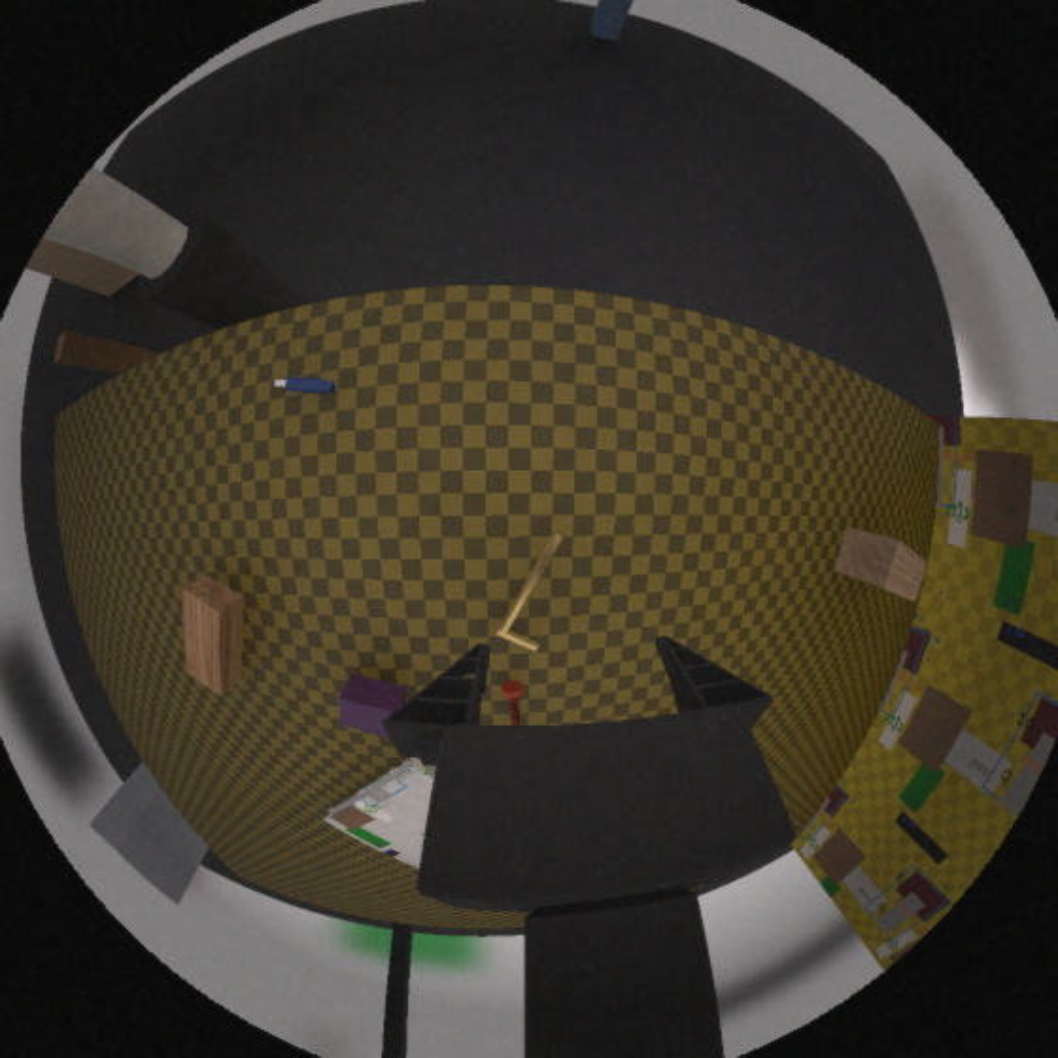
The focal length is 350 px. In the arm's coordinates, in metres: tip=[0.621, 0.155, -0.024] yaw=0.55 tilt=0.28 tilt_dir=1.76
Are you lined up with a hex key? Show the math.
Hex key: at (526, 594)
Going straight down, the gripper lands at: (549, 589)
Gap right in the picture ≈ -0.015 m
Gap up in the picture ≈ 0.000 m
Picture right, in the arm's axes = (cos(yaw), sin(yaw)) = (cos(0.55), sin(0.55)) = (0.853, 0.523)
Picture up, in the arm's axes = (-sin(yaw), cos(yaw)) = (-0.523, 0.853)
Move = gap right × picture right + gap up × picture up = -0.015 × (0.853, 0.523) + 0.000 × (-0.523, 0.853) = (-0.013, -0.008) m
Goal = tip + move = (0.621, 0.155) + (-0.013, -0.008) = (0.608, 0.147) m
Length of the move = √((-0.013)² + (-0.008)²) = 0.015 m
Lined up (within 0.02 m)? 0.015 < 0.02, so yes
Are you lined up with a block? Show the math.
Block: at (369, 703)
Going straight down, the gripper lands at: (549, 589)
Gap right in the picture ≈ -0.117 m
Gap up in the picture ≈ -0.064 m
Picture right, in the arm's axes = (cos(yaw), sin(yaw)) = (cos(0.55), sin(0.55)) = (0.853, 0.523)
Picture up, in the arm's axes = (-sin(yaw), cos(yaw)) = (-0.523, 0.853)
Move = gap right × picture right + gap up × picture up = -0.117 × (0.853, 0.523) + (-0.064) × (-0.523, 0.853) = (-0.066, -0.116) m
Goal = tip + move = (0.621, 0.155) + (-0.066, -0.116) = (0.555, 0.039) m
Length of the move = √((-0.066)² + (-0.116)²) = 0.133 m
Lined up (within 0.02 m)? 0.133 ≥ 0.02, so no
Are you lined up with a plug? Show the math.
Plug: at (307, 384)
Going straight down, the gripper lands at: (549, 589)
Gap right in the picture ≈ -0.143 m
Gap up in the picture ≈ 0.130 m
Picture right, in the arm's axes = (cos(yaw), sin(yaw)) = (cos(0.55), sin(0.55)) = (0.853, 0.523)
Picture up, in the arm's axes = (-sin(yaw), cos(yaw)) = (-0.523, 0.853)
Move = gap right × picture right + gap up × picture up = -0.143 × (0.853, 0.523) + 0.130 × (-0.523, 0.853) = (-0.190, 0.036) m
Goal = tip + move = (0.621, 0.155) + (-0.190, 0.036) = (0.431, 0.191) m
Length of the move = √((-0.190)² + 0.036²) = 0.193 m
Lined up (within 0.02 m)? 0.193 ≥ 0.02, so no
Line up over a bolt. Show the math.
Bolt: at (512, 692)
Going straight down, the gripper lands at: (549, 589)
Gap right in the picture ≈ -0.025 m
Gap up in the picture ≈ -0.066 m
Picture right, in the arm's axes = (cos(yaw), sin(yaw)) = (cos(0.55), sin(0.55)) = (0.853, 0.523)
Picture up, in the arm's axes = (-sin(yaw), cos(yaw)) = (-0.523, 0.853)
Move = gap right × picture right + gap up × picture up = -0.025 × (0.853, 0.523) + (-0.066) × (-0.523, 0.853) = (0.013, -0.069) m
Goal = tip + move = (0.621, 0.155) + (0.013, -0.069) = (0.634, 0.086) m
Length of the move = √(0.013² + (-0.069)²) = 0.070 m
Lined up before moving (within 0.02 m)? 0.070 ≥ 0.02, so no
